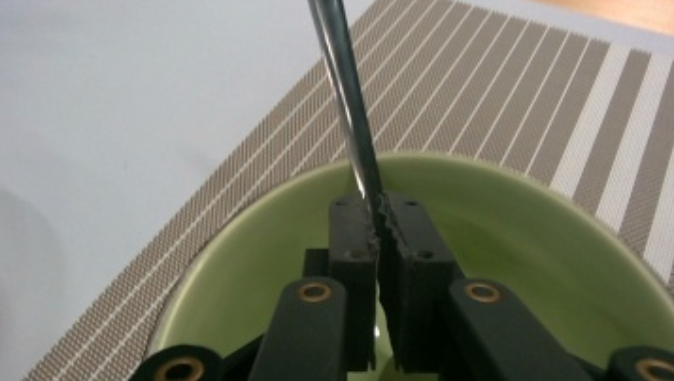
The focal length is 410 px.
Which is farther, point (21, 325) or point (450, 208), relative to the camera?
point (21, 325)

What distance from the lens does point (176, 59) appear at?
0.899ft

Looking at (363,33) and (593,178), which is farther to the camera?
(363,33)

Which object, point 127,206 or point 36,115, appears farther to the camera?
point 36,115

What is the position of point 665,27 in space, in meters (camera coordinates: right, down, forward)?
(0.219, -0.109, 0.275)

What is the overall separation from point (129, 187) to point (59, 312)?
0.225ft

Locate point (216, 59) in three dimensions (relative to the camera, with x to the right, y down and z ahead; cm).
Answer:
(-7.9, -8.6, 27.1)

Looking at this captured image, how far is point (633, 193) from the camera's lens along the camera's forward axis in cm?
19.3

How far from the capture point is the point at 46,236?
0.203 m

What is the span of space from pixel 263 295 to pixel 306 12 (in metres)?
0.240

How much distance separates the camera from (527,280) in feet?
0.386

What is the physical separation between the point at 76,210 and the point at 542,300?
217 mm

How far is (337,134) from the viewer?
227 mm

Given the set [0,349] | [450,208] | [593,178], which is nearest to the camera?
[450,208]

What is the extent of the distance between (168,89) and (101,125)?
45 mm

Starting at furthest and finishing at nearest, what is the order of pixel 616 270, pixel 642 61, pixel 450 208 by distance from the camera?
1. pixel 642 61
2. pixel 450 208
3. pixel 616 270

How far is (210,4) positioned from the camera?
0.308 meters

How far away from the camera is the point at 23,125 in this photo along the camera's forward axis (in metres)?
0.250

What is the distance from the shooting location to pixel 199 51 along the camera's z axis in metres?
0.277

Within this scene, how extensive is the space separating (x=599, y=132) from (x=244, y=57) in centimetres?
21.4

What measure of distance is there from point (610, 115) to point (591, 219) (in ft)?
0.486

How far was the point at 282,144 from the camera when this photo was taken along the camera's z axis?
8.90 inches

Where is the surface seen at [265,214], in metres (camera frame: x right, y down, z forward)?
(-0.020, 0.007, 0.117)
